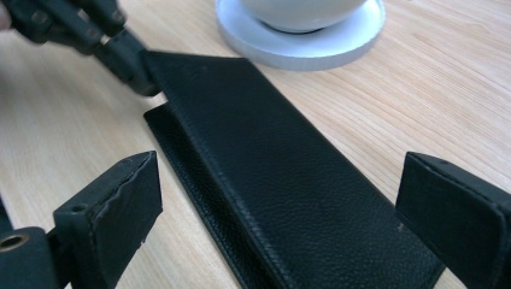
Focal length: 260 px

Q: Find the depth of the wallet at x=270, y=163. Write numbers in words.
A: six inches
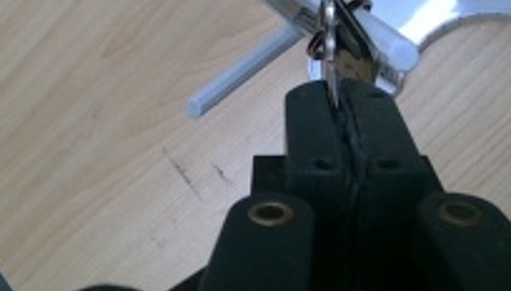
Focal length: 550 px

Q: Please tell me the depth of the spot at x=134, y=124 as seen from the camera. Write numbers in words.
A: fifteen inches
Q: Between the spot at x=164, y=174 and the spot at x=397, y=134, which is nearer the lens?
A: the spot at x=397, y=134
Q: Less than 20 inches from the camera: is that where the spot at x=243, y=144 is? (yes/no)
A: yes
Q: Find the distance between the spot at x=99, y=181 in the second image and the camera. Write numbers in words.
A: fifteen inches
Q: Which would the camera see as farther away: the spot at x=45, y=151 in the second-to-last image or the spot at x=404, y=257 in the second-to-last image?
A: the spot at x=45, y=151 in the second-to-last image
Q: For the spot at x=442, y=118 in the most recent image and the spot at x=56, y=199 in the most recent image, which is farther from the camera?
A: the spot at x=56, y=199 in the most recent image
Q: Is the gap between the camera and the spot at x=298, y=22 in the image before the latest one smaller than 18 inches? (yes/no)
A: yes
